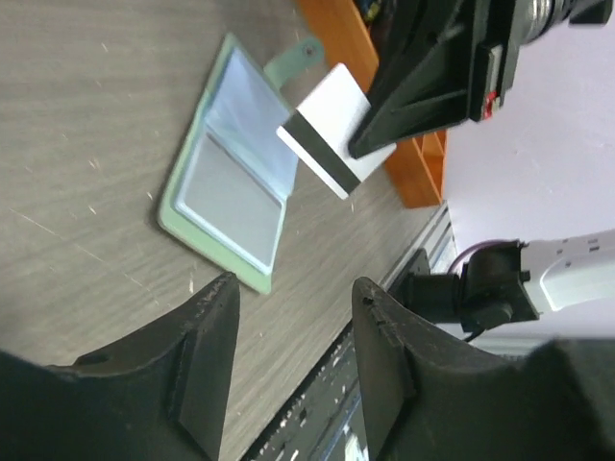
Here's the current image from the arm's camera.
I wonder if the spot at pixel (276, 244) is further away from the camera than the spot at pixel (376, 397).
yes
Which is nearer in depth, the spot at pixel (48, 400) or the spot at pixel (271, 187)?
the spot at pixel (48, 400)
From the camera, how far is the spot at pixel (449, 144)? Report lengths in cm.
74 cm
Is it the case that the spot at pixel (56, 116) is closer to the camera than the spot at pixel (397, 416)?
no
